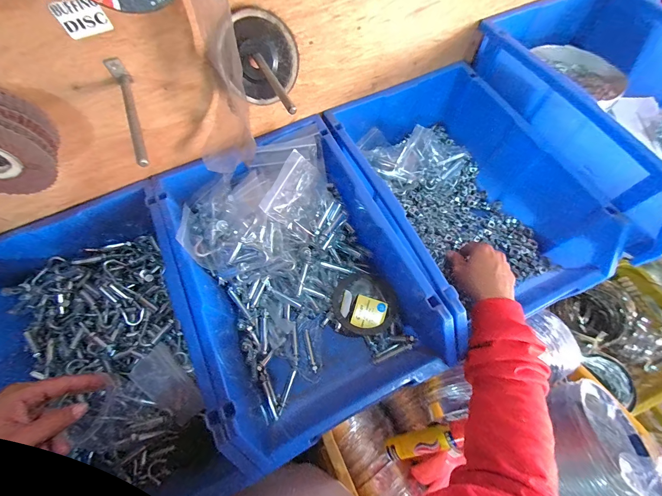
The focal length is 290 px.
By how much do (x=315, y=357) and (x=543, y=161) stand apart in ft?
1.70

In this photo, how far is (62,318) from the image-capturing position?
45.4cm

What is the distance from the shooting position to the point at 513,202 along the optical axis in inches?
22.20

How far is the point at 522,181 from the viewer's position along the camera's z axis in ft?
1.77

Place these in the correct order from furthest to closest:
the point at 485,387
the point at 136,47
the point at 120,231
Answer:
the point at 120,231 → the point at 485,387 → the point at 136,47

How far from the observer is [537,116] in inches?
18.89

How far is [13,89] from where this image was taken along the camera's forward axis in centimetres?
29.6

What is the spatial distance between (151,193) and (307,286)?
0.28 metres

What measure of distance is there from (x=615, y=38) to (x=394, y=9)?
46.3 cm

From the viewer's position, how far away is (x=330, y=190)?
1.700 ft

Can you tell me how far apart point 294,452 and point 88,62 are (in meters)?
0.51

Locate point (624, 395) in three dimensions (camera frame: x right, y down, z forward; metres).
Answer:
(0.763, 0.383, 0.748)

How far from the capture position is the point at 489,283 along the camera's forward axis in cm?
41.8

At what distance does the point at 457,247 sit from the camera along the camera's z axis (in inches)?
21.27

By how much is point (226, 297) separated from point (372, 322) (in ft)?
0.79

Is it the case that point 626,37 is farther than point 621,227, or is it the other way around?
point 626,37

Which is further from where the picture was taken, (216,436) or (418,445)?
(418,445)

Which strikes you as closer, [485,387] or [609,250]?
[485,387]

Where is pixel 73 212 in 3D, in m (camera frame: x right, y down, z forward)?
(-0.388, -0.054, 0.434)

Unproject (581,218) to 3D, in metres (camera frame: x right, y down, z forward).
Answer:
(0.392, -0.046, 0.449)

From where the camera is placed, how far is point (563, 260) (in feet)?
1.69

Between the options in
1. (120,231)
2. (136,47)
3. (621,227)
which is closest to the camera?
(136,47)

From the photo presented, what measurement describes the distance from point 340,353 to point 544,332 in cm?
38.9
